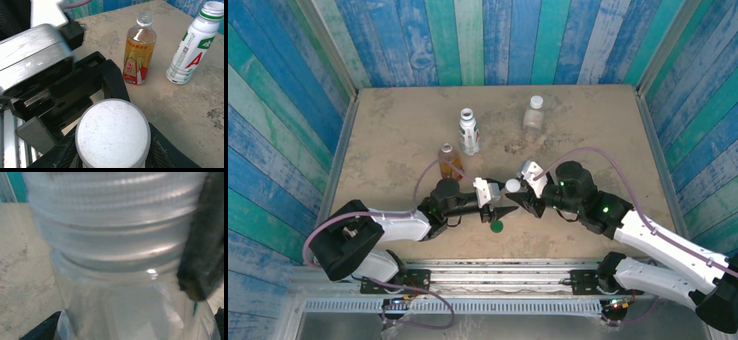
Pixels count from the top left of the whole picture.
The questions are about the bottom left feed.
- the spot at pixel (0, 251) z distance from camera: 0.503 metres
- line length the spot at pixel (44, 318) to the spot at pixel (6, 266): 0.168 metres
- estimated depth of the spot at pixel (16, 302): 0.370 metres
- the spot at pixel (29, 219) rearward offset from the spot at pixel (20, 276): 0.202 metres
